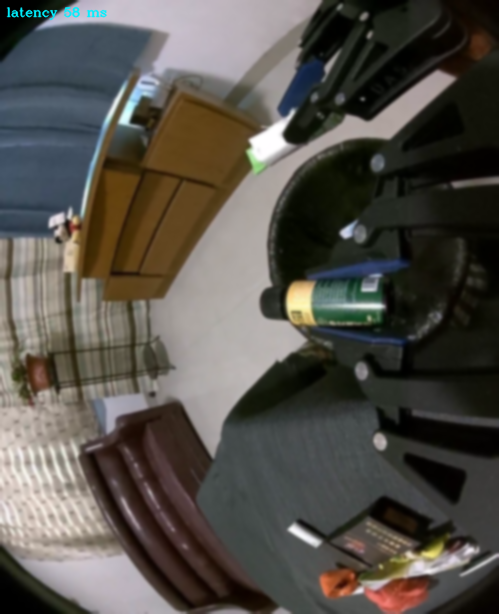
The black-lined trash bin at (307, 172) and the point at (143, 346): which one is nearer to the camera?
black-lined trash bin at (307, 172)
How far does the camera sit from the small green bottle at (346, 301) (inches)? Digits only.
3.6
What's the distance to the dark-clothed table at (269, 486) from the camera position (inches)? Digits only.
7.0
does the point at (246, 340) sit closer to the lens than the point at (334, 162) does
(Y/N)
N
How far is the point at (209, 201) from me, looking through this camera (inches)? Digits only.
40.2
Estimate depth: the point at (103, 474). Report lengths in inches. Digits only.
46.9
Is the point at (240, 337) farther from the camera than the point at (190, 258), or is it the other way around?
point at (190, 258)
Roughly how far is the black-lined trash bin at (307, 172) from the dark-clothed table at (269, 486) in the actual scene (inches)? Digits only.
13.7
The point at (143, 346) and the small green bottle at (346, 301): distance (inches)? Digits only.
74.8
